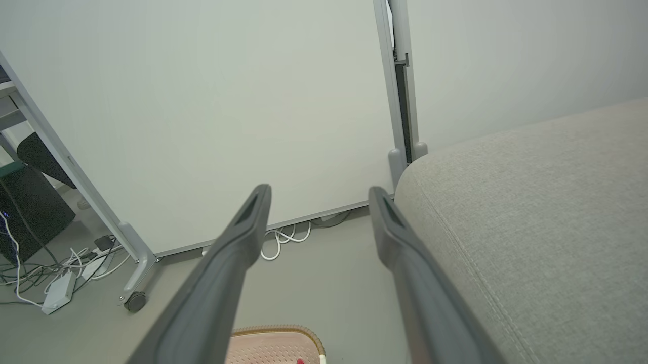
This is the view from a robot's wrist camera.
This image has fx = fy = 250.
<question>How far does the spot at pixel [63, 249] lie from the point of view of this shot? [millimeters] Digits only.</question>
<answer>1353</answer>
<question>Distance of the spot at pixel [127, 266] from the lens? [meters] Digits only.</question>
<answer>1.043</answer>
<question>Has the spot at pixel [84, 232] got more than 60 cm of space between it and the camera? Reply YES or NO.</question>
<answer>YES</answer>
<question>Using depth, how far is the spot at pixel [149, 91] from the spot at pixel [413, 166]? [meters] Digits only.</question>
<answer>0.701</answer>
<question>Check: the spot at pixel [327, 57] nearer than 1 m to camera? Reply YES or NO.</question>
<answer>YES</answer>
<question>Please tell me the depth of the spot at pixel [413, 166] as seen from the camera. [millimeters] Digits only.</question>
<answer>477</answer>
